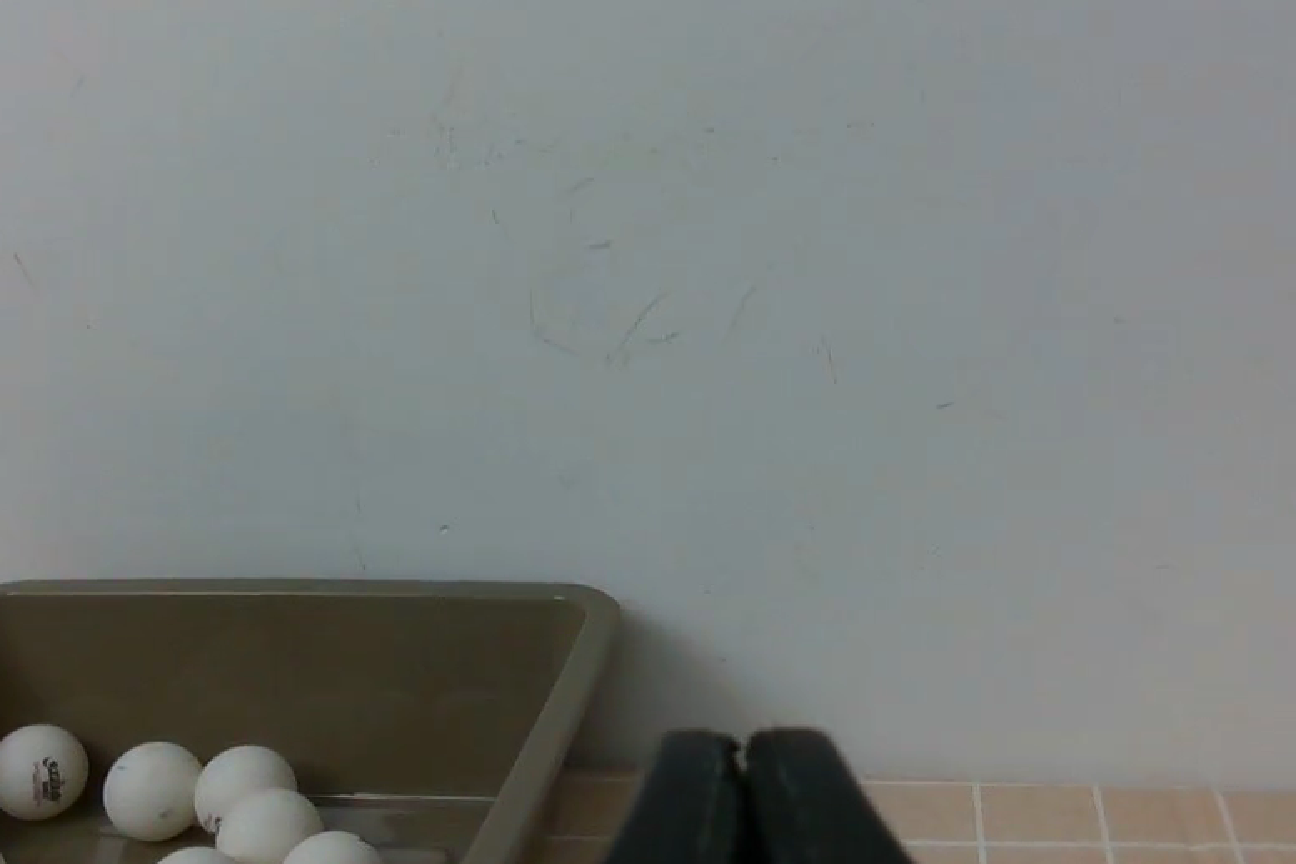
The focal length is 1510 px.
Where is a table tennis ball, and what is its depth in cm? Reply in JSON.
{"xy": [40, 763], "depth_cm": 63.6}
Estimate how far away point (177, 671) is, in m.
0.657
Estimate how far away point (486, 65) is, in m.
0.568
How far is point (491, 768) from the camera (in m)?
0.642
